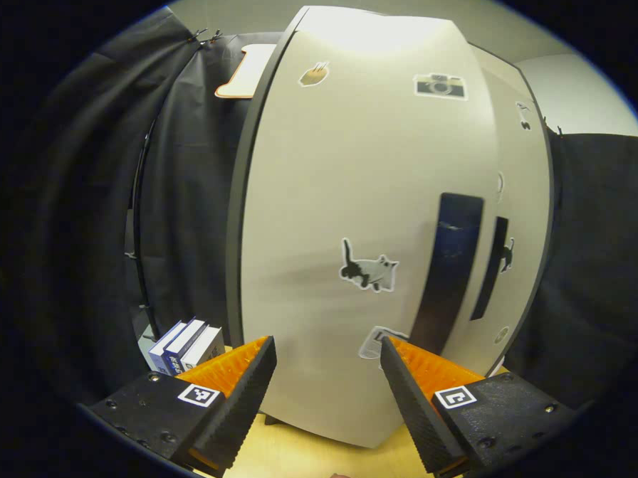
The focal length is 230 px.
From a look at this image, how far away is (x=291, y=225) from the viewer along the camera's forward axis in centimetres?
24.8

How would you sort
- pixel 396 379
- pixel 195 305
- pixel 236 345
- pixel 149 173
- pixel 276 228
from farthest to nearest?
1. pixel 195 305
2. pixel 149 173
3. pixel 236 345
4. pixel 276 228
5. pixel 396 379

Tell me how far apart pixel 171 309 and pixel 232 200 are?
585 millimetres

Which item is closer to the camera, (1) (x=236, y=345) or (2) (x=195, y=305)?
(1) (x=236, y=345)

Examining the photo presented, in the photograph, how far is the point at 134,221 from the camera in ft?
1.688

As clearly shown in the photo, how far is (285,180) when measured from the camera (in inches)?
9.52

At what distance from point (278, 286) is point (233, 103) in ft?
2.024

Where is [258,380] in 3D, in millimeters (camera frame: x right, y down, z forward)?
(-35, 91, 102)

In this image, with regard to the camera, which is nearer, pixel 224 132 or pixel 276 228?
pixel 276 228

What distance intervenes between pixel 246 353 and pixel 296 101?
0.948 ft

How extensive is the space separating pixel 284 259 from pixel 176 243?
50.6cm

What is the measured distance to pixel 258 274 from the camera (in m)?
0.262

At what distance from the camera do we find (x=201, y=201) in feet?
1.903

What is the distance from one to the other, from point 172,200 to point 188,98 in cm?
38.8

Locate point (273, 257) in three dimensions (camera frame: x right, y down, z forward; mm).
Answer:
(-53, 24, 256)

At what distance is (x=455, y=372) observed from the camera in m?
0.081

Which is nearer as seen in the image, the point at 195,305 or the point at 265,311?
the point at 265,311

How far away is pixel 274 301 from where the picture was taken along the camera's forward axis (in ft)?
0.866

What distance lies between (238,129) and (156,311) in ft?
2.266

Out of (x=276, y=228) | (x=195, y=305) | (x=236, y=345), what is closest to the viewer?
(x=276, y=228)

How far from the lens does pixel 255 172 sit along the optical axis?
24.5 centimetres

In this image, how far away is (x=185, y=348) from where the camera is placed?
0.353m

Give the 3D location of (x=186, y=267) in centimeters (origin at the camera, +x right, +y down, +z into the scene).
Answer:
(-40.3, 9.7, 60.2)
